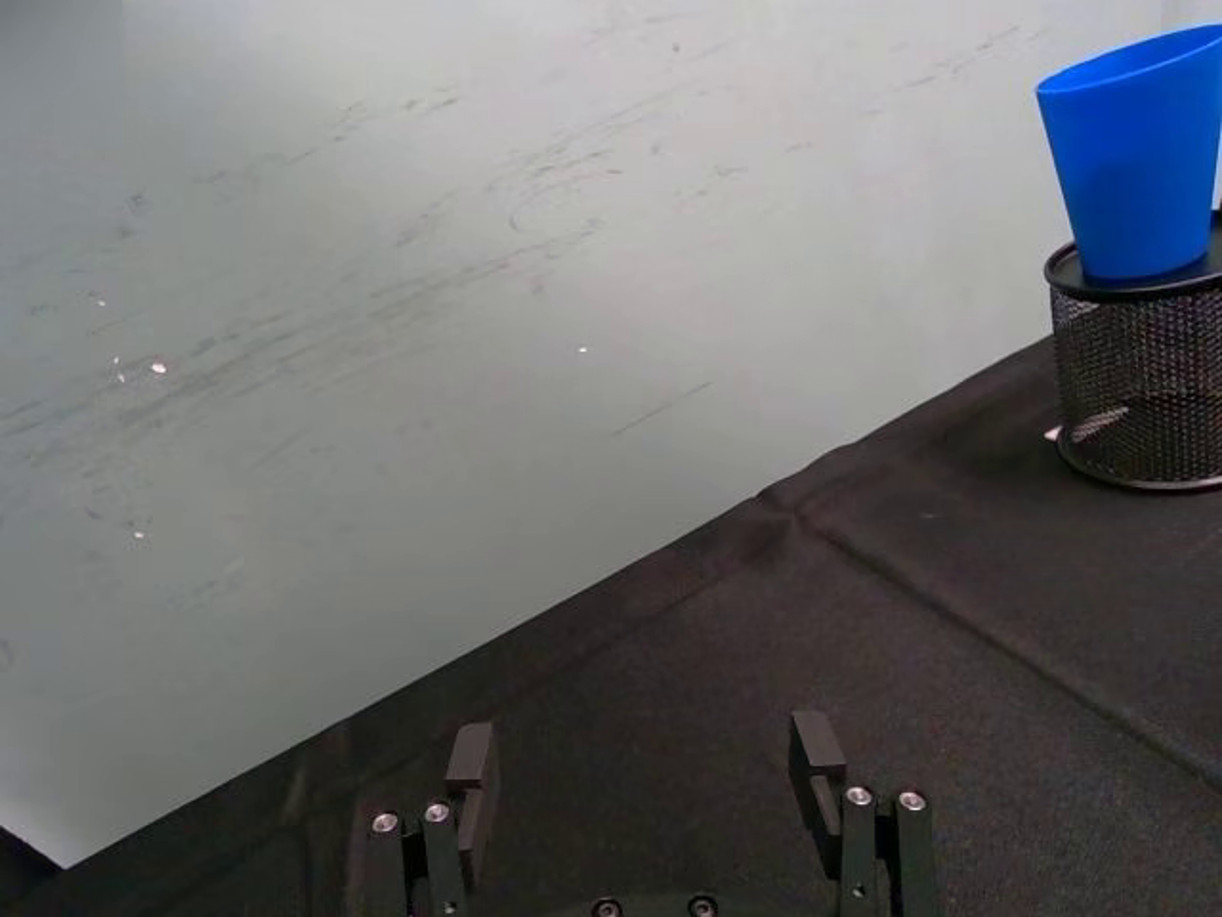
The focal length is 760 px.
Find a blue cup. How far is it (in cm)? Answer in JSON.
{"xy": [1135, 113], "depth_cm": 27.4}
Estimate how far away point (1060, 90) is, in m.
0.287
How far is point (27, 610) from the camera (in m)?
0.609
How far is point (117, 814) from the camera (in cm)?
68.7
